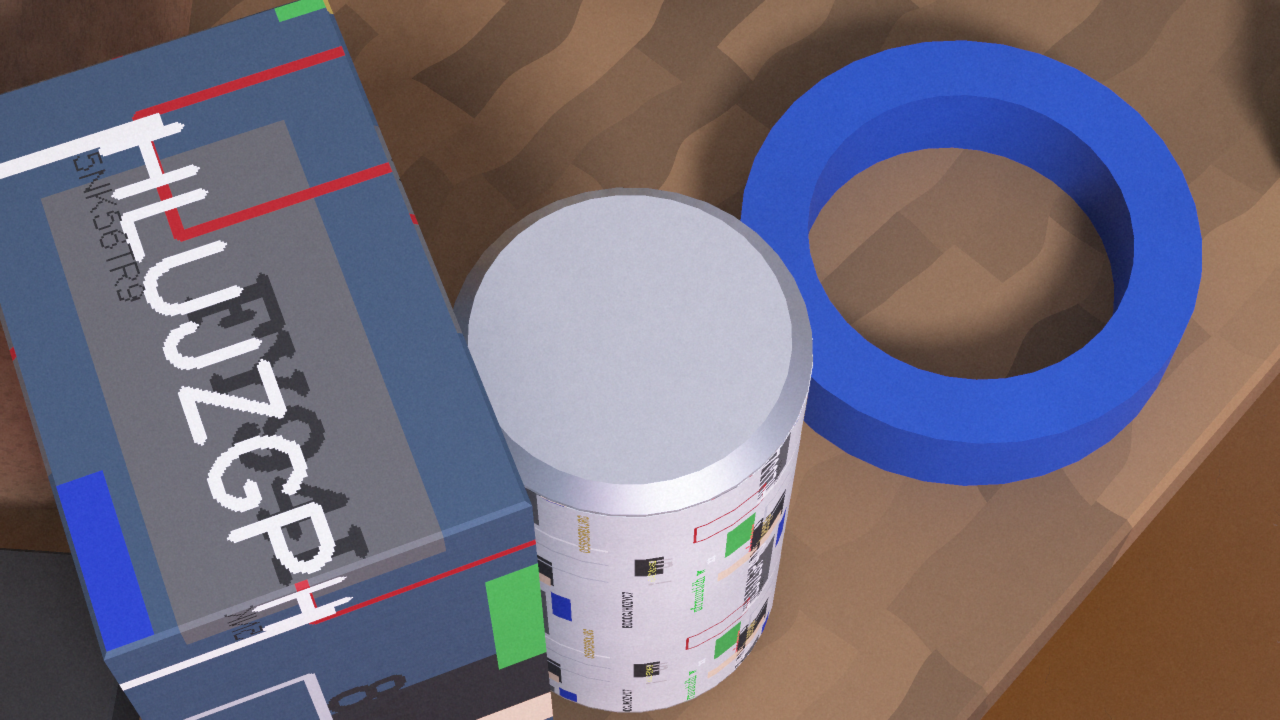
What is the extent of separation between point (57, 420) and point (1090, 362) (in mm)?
257

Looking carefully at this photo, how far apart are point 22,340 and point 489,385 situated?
0.088 meters

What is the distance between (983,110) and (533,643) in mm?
221

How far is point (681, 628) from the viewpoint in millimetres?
448

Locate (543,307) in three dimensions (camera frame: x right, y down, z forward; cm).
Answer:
(-1.7, -0.9, 40.4)

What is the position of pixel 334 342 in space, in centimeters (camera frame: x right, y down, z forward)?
(-4.6, -0.3, 34.0)

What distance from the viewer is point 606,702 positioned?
0.487m

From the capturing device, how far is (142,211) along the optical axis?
0.350m

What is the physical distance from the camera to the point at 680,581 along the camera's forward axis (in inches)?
16.68

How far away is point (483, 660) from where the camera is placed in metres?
0.380

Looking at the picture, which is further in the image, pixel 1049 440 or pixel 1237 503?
pixel 1237 503

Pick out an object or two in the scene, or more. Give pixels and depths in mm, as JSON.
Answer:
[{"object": "can", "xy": [645, 431], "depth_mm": 393}]

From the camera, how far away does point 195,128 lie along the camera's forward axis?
0.357 meters

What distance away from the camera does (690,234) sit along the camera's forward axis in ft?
1.347

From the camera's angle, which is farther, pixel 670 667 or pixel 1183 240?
pixel 1183 240

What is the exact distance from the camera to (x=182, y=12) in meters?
0.568

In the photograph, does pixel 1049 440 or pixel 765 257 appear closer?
pixel 765 257

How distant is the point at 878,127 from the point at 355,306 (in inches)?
9.04
